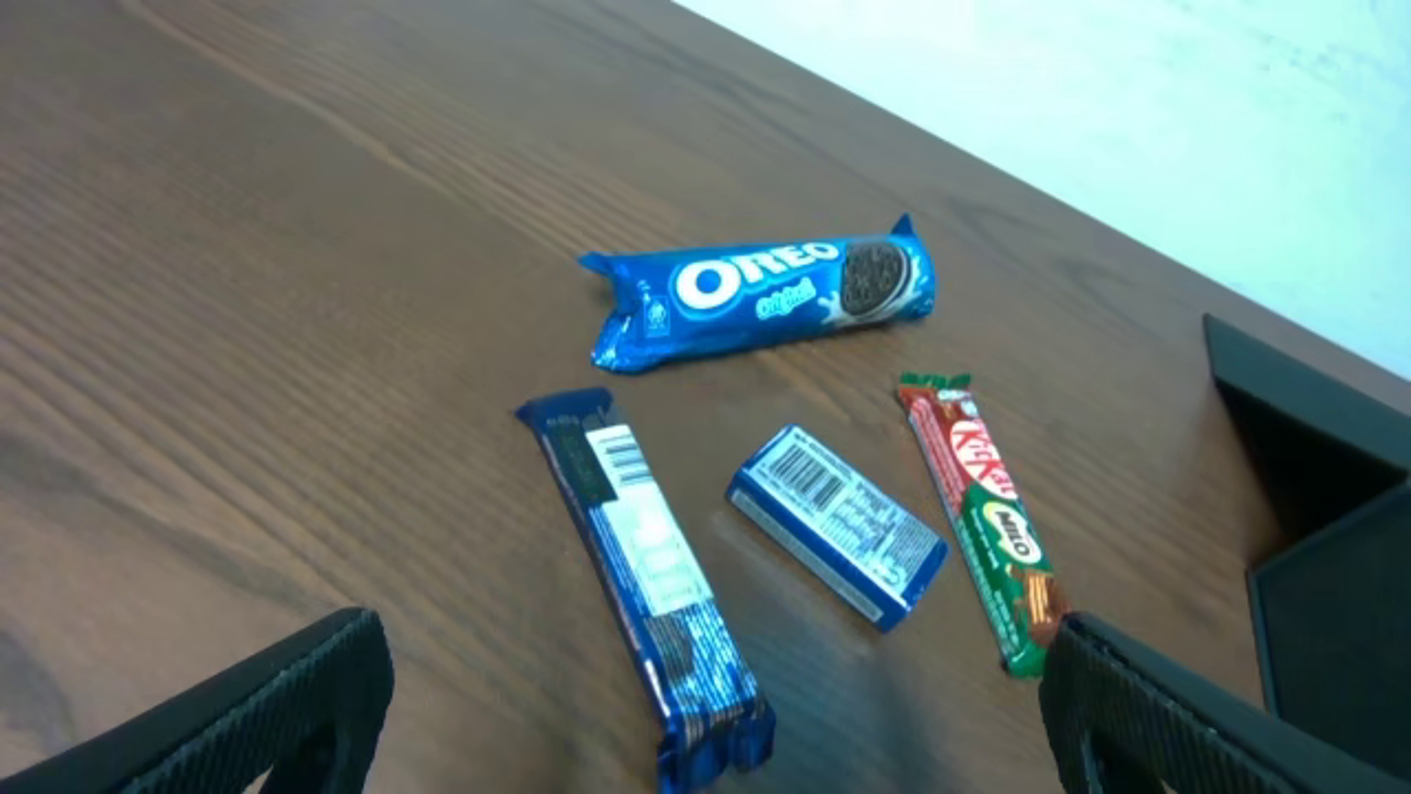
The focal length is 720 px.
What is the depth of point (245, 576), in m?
0.208
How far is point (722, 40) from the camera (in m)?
0.570
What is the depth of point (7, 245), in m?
0.257
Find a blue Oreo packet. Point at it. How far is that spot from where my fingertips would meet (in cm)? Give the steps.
Where the fingertips would meet: pixel (705, 652), depth ≈ 9.5 cm
Blue Oreo packet: pixel (728, 298), depth ≈ 30.0 cm
Forward = object depth − fingertip depth = 30.0 − 9.5 = 20.5 cm
Right of the fingertips ≈ 0.8 cm
Down from the fingertips ≈ -7.5 cm
Distance = √(forward² + right² + down²) = √(20.5² + 0.8² + (-7.5)²) = 21.8 cm
